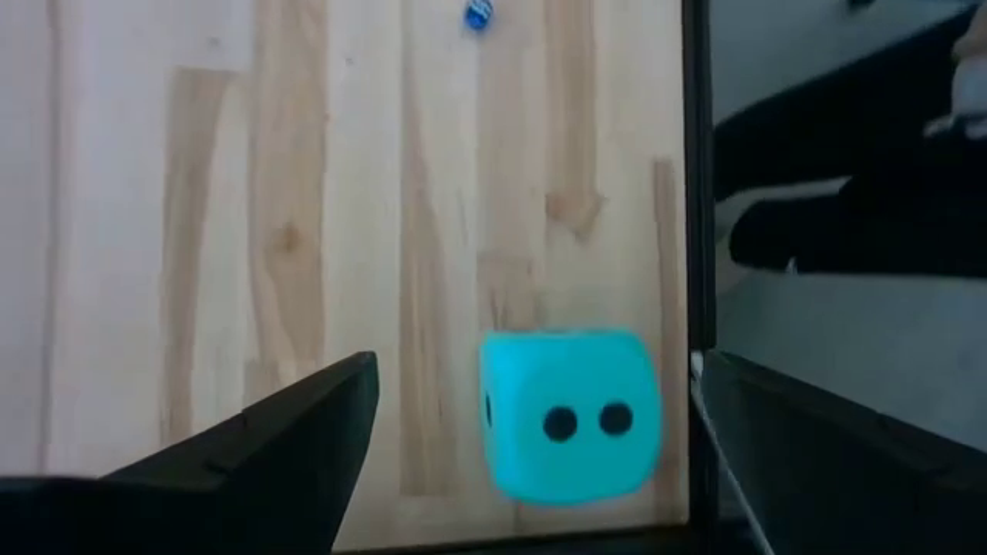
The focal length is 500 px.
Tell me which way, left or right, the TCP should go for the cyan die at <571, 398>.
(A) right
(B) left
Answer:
(A)
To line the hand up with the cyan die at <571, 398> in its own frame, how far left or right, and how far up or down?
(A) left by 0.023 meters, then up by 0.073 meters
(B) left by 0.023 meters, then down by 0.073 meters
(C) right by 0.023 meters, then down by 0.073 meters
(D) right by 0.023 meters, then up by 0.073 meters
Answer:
(C)
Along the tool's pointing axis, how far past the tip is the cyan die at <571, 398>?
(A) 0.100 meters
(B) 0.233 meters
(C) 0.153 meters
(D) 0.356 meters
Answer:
(A)
